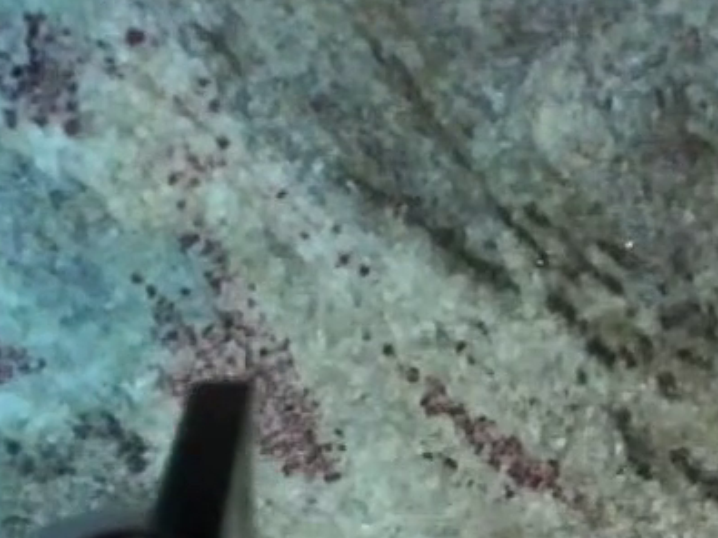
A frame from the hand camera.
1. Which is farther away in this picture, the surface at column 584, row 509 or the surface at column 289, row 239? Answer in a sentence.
The surface at column 584, row 509 is further away.
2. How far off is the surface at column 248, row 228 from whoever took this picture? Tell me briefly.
11.9 in.
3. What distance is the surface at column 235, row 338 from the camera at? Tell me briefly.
12.2 in, roughly.
